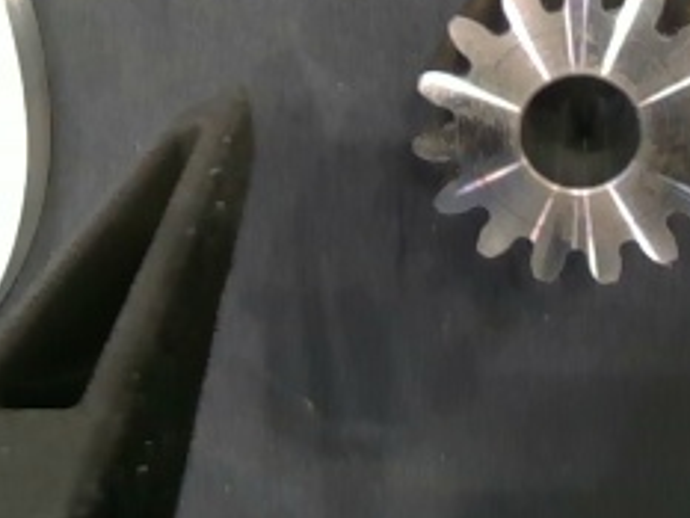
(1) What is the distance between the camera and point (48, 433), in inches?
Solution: roughly 3.1 in
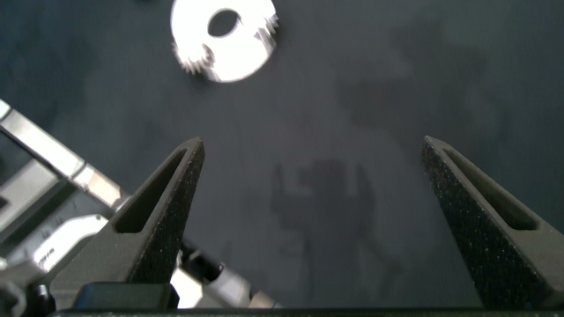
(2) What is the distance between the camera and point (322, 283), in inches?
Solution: roughly 14.4 in
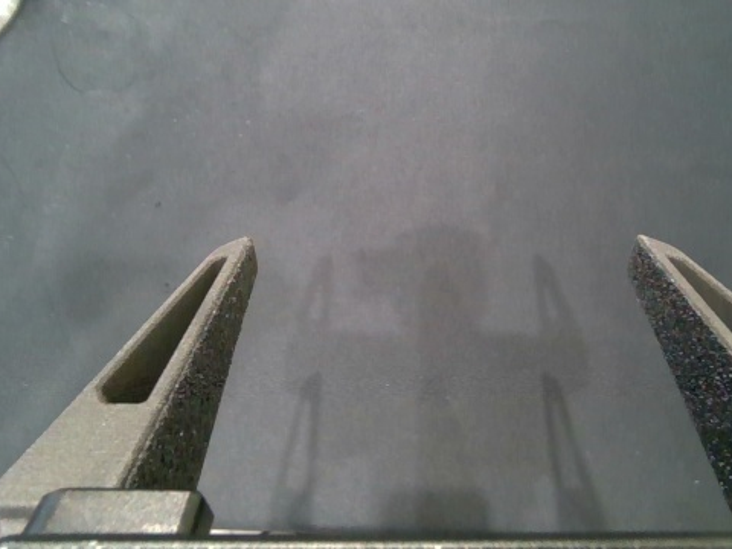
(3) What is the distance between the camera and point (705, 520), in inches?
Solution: roughly 7.1 in
